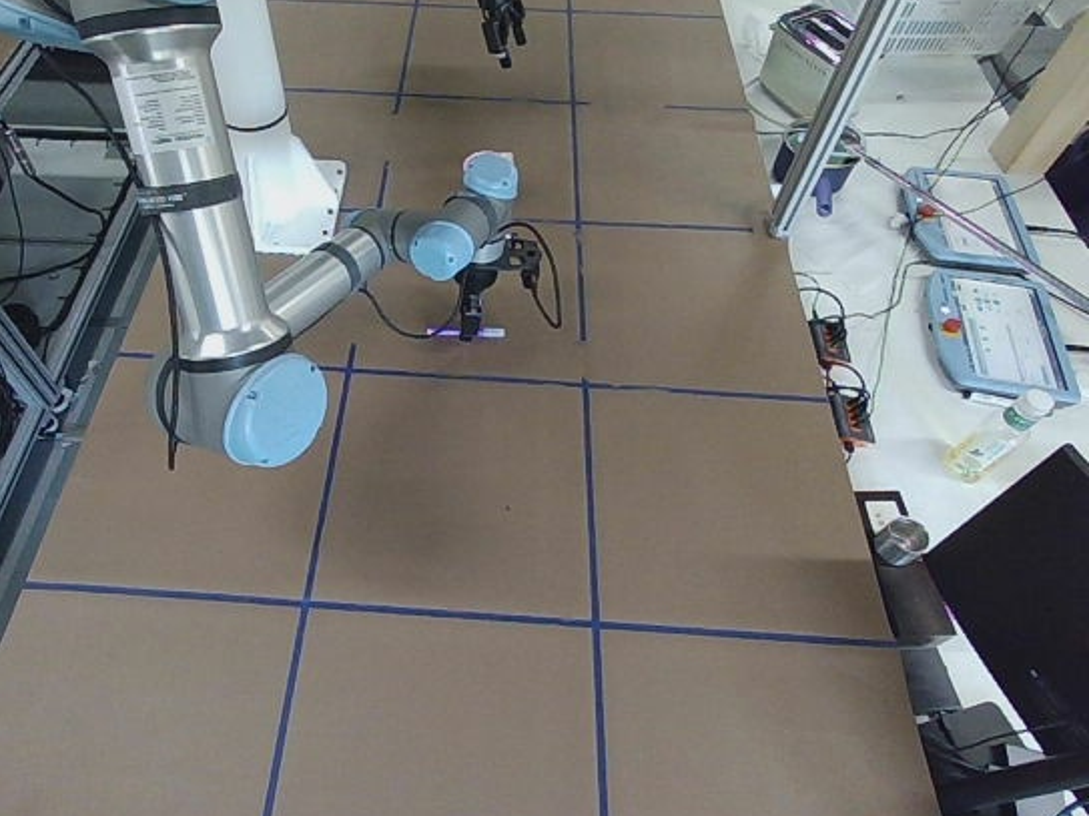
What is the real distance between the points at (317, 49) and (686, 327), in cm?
116.0
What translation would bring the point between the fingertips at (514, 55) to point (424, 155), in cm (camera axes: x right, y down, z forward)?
-18.8, 18.6, 6.3
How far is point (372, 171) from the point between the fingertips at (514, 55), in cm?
37.6
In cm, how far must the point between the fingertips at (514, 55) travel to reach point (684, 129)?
41.9
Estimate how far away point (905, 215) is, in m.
1.605
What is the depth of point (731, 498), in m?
1.117
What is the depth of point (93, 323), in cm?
237.0
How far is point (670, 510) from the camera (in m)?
1.107
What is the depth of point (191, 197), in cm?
64.8
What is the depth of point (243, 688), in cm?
95.7
